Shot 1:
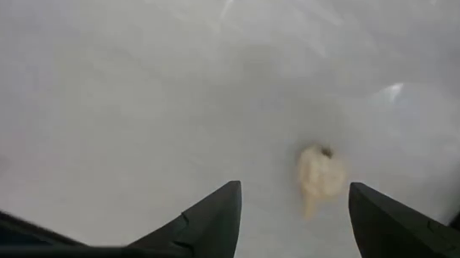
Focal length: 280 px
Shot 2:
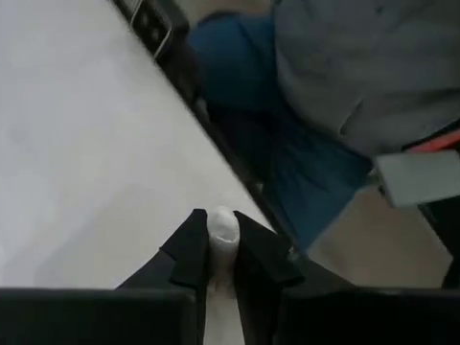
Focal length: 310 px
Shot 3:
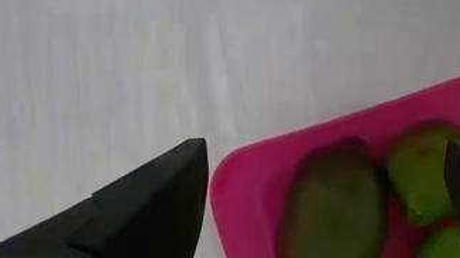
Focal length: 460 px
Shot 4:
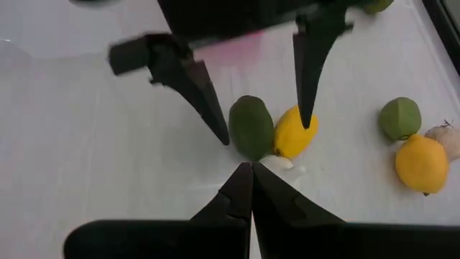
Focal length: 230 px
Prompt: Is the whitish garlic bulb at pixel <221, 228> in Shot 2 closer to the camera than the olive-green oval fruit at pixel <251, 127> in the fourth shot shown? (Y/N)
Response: Y

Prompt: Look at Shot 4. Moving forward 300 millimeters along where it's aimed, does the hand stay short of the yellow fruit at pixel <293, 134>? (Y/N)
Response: N

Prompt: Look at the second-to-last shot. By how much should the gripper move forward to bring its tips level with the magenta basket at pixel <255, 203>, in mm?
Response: approximately 65 millimeters

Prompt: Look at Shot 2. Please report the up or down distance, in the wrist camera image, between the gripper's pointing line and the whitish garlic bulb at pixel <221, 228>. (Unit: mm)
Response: 10 millimeters up

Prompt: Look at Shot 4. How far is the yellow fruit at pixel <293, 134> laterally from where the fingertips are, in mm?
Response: 58 millimeters right

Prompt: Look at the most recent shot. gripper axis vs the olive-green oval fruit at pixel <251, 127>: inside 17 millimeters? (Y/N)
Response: N

